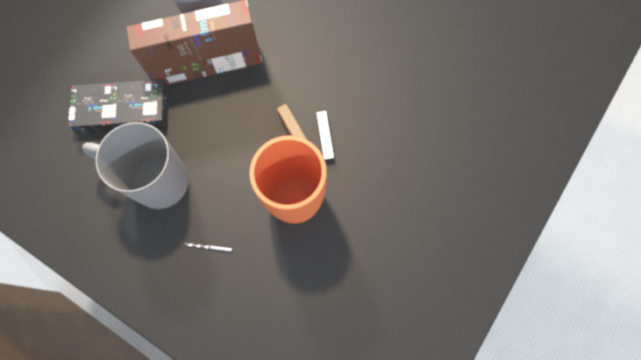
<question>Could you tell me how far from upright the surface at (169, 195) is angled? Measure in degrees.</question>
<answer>3</answer>
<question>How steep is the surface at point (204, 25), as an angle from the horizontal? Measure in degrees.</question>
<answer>0</answer>
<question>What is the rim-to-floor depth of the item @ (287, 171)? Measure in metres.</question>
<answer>0.119</answer>
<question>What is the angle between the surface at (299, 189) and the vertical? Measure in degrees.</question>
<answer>90</answer>
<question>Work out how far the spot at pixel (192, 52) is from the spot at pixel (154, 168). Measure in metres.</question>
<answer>0.153</answer>
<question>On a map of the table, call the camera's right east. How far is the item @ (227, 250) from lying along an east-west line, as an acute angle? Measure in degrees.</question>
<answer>8</answer>
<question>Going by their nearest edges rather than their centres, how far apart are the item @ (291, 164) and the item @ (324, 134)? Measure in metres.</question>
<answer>0.028</answer>
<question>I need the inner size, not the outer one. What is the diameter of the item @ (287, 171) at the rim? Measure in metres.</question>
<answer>0.070</answer>
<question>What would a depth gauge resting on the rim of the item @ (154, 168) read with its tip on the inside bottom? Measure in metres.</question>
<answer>0.103</answer>
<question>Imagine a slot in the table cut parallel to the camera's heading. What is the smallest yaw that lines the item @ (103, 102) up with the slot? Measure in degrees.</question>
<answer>89</answer>
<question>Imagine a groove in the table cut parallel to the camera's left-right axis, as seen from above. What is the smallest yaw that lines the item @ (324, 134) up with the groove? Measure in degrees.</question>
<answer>81</answer>
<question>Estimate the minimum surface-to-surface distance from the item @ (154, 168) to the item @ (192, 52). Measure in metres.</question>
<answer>0.091</answer>
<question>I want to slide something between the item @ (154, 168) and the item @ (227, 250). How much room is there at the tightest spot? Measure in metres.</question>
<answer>0.050</answer>
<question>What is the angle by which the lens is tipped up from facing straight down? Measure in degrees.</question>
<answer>15</answer>
